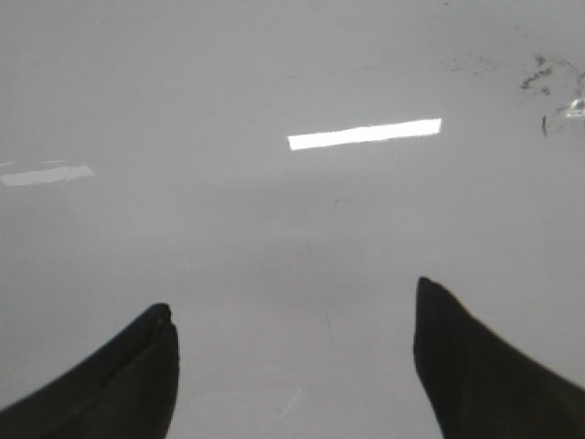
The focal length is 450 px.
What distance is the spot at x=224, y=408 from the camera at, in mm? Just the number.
372

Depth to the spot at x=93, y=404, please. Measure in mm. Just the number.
72

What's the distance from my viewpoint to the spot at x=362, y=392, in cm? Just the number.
35.6

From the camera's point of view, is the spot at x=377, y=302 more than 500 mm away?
no

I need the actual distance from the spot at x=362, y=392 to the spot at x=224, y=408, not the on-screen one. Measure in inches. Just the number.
4.5

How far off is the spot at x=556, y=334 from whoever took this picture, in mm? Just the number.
336

